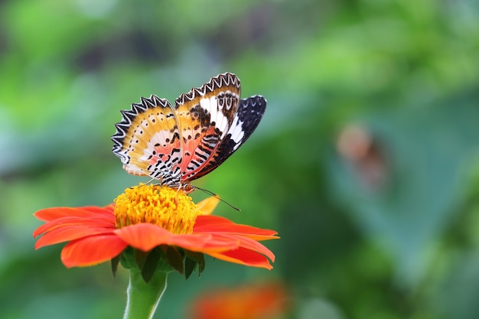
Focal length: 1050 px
Q: For this image, determine the depth of the flower disc floret. No need to be exact. Use a full sentence.
A: The camera sees the flower disc floret at a depth of 29 cm.
Q: Is the gap between the camera and the orange flower near 152,230 smaller than 11 cm? Yes or no?
A: No.
Q: What's the distance to the butterfly from the camera position? No need to be exact. Tell me briefly.
A: The butterfly is at a depth of 32 cm.
Q: Work out how far point 148,237 is from the camera's viewpoint. No need to be exact. Tell me briefly.
A: The camera depth at point 148,237 is 25 cm.
